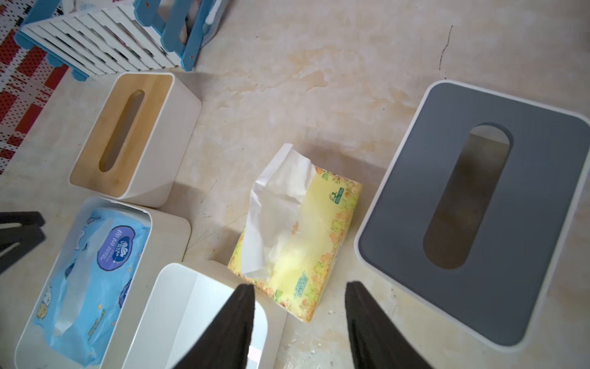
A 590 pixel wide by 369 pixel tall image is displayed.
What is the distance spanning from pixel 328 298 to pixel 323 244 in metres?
0.073

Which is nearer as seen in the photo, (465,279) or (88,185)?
(465,279)

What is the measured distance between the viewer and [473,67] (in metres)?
0.246

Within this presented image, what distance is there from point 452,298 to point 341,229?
0.088m

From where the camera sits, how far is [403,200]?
0.172 m

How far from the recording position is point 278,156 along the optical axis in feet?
0.663

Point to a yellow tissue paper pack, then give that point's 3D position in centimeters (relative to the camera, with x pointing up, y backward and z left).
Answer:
(297, 230), at (-4.1, -18.9, -0.1)

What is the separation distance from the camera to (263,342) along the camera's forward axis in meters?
0.170

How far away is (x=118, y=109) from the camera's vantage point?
0.302 m

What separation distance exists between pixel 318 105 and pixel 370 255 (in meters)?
0.196

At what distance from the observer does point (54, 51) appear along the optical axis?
1.310ft

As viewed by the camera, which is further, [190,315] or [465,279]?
[190,315]

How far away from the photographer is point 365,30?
300mm

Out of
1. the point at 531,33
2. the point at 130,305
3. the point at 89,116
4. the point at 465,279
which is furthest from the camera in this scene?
the point at 89,116

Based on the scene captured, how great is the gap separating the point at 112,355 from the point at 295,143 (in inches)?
11.19

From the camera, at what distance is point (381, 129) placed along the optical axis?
0.831 ft

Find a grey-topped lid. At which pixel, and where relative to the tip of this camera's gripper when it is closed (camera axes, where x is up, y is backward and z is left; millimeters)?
[414,160], offset (68, -82, -101)

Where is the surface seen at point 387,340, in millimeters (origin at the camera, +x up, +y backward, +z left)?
(-45, -62, -27)

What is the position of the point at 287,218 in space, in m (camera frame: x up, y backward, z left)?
(-0.031, -0.190, 0.008)
